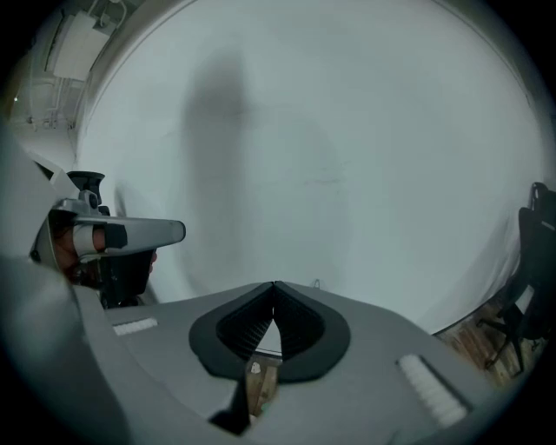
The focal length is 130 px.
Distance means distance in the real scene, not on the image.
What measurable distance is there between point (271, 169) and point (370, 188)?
0.237 metres

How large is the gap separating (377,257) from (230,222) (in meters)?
0.426

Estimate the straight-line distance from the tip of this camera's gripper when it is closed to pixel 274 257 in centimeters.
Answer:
26.5

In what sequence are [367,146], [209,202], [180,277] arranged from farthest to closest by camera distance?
1. [180,277]
2. [209,202]
3. [367,146]

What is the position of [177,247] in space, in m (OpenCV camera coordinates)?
(-0.390, 0.106, 0.438)

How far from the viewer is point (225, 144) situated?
0.297m

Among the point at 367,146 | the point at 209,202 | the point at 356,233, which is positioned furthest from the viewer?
the point at 209,202

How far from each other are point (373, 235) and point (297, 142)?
0.295 metres

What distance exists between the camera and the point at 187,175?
0.340 meters

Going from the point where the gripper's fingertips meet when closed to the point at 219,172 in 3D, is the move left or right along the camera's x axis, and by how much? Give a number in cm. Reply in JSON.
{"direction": "left", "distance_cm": 14.7}

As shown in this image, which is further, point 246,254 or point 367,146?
point 246,254

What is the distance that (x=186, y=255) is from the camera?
0.439 m

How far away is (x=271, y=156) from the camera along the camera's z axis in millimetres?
288

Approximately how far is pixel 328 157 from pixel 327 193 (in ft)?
0.264

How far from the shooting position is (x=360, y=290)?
34.9 centimetres

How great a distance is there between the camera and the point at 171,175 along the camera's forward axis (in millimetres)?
351

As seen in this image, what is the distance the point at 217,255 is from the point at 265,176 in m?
0.296

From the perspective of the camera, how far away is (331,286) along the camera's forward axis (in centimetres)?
36.2

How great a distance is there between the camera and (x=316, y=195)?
0.296 metres

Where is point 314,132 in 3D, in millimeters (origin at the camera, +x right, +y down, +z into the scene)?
(81, -194, 255)

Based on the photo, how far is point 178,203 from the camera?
37.6 centimetres

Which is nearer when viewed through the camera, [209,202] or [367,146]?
[367,146]

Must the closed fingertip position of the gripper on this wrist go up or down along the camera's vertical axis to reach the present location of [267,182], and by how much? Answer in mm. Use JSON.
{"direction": "up", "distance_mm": 145}

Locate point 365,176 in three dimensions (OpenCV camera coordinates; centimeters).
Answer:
(20.1, -10.1, 26.0)

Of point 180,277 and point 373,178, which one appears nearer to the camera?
point 373,178

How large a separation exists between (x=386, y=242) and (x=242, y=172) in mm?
418

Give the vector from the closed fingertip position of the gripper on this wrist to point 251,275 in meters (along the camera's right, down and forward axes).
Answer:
(-0.077, 0.124, 0.296)
